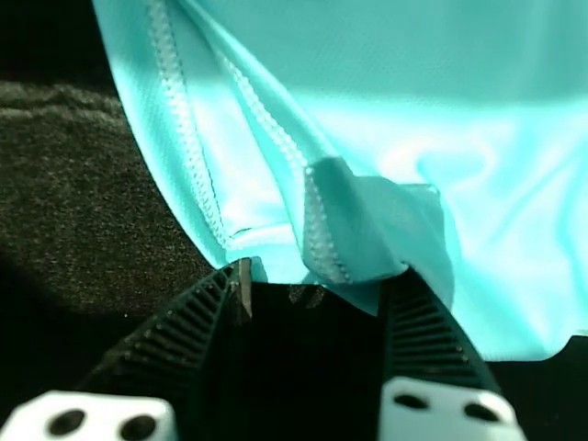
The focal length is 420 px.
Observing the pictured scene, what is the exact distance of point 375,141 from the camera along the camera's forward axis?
0.127 m

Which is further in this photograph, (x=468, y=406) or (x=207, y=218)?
(x=207, y=218)

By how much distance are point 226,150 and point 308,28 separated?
4.0cm

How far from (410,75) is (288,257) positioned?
0.065 meters

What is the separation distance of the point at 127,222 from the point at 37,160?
3.2 centimetres

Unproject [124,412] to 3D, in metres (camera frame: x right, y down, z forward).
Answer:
(-0.027, 0.034, 0.072)

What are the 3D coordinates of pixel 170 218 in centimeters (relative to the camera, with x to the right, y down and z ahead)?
(-3.7, 0.1, 13.5)

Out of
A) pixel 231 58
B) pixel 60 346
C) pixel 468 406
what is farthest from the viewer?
pixel 60 346

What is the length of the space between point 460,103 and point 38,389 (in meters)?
0.184

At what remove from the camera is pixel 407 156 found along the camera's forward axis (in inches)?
5.06

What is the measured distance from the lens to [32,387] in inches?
6.43

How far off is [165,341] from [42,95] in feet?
0.264

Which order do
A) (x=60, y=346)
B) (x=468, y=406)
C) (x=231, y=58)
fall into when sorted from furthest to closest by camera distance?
(x=60, y=346)
(x=231, y=58)
(x=468, y=406)

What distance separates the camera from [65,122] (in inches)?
4.86

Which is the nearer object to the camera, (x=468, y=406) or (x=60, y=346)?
(x=468, y=406)

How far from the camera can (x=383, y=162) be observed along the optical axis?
5.05 inches

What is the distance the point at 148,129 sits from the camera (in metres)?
0.118

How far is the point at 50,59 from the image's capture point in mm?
117

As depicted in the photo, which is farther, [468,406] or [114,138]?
[114,138]

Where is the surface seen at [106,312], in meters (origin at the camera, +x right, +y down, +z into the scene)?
(-0.064, 0.035, 0.150)

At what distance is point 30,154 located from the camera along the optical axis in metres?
0.127

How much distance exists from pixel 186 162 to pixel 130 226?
0.106 feet

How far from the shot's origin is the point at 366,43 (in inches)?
4.58
